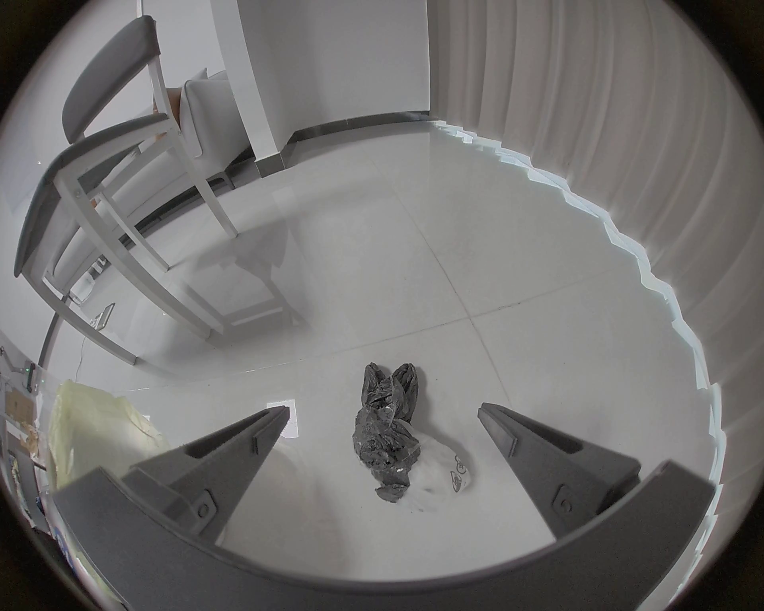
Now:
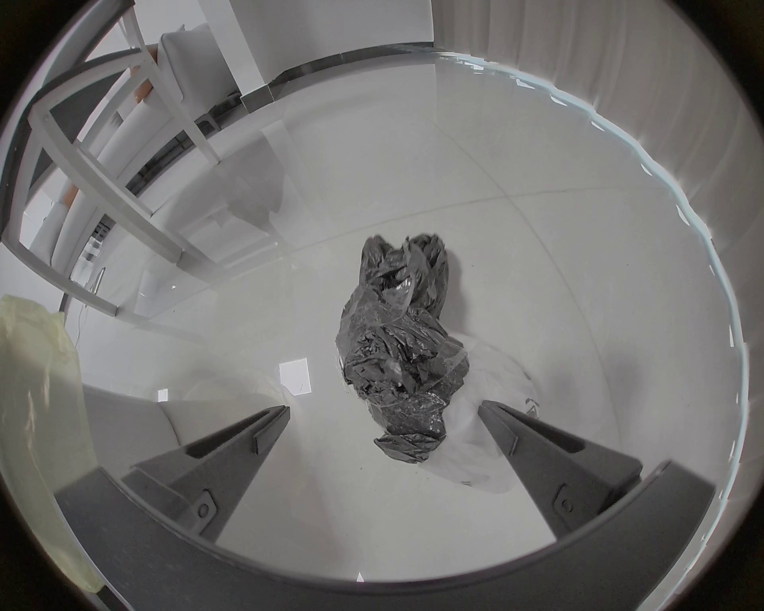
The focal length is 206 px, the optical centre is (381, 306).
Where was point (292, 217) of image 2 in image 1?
[310, 325]
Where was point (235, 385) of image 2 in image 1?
[273, 451]
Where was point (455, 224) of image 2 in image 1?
[427, 346]
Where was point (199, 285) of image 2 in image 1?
[233, 368]
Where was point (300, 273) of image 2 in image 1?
[319, 376]
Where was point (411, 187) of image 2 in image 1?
[398, 309]
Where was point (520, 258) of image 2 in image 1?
[470, 372]
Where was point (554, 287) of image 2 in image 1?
[493, 391]
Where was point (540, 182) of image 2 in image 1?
[499, 298]
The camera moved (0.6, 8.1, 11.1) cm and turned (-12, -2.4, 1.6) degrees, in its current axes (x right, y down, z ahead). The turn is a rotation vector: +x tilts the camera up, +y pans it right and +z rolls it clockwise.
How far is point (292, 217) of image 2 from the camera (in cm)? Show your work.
Same point in image 1: (310, 325)
Lens distortion: too large to triangulate
Depth ≈ 24.9 cm
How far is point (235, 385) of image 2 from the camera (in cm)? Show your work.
Same point in image 1: (273, 451)
Lens distortion: too large to triangulate
Depth ≈ 17.5 cm
